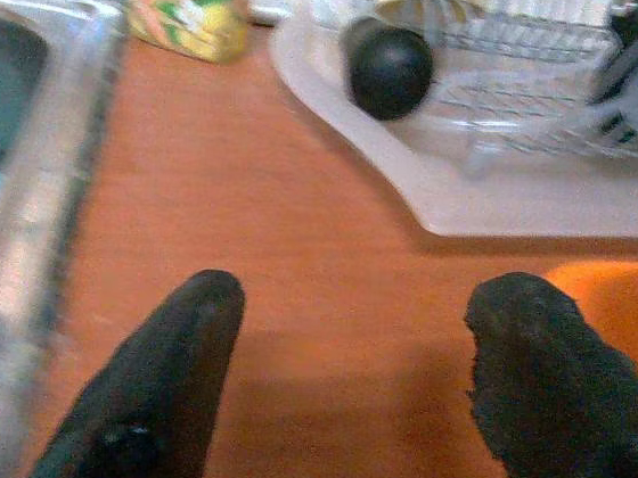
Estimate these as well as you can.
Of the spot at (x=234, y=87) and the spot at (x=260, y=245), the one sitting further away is the spot at (x=234, y=87).
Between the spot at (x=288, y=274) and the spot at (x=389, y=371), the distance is 5 cm.
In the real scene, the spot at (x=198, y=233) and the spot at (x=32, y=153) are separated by 9 cm, point to point.
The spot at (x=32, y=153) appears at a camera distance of 20 cm.
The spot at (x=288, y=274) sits 17 cm from the camera.
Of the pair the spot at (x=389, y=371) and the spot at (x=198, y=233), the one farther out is the spot at (x=198, y=233).
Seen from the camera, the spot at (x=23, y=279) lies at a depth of 14 cm.
